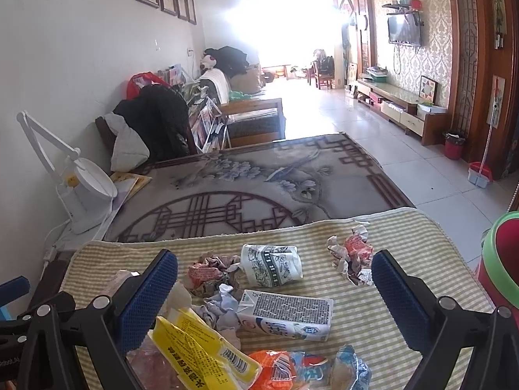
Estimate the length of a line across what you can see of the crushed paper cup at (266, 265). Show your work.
Real span: about 9.0 cm
Endpoints: (239, 265), (302, 267)
Apparent span = sqrt((302 - 239)^2 + (267 - 265)^2) = 63 px
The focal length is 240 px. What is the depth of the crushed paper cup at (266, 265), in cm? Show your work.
Distance from the camera = focal length * real span / apparent span = 240 * 9.0 / 63 = 34.3 cm
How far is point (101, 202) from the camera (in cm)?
52.6
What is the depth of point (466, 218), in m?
1.306
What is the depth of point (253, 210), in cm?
49.3
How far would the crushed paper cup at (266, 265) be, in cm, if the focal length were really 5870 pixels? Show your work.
Distance from the camera = focal length * real span / apparent span = 5870 * 9.0 / 63 = 838.6 cm
